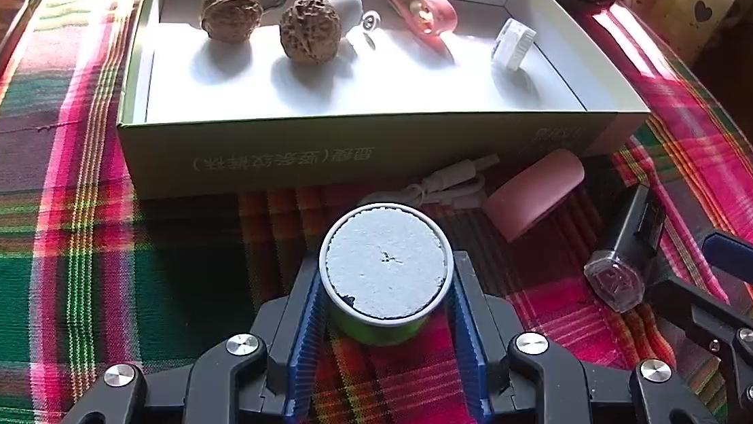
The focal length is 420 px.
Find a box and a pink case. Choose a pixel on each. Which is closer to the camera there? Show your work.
Box: at (335, 126), depth ≈ 12.5 cm
Pink case: at (531, 193), depth ≈ 14.8 cm
Depths: 12.5 < 14.8
Answer: box
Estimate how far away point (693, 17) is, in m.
0.723
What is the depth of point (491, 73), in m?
0.231
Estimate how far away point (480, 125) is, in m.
0.148
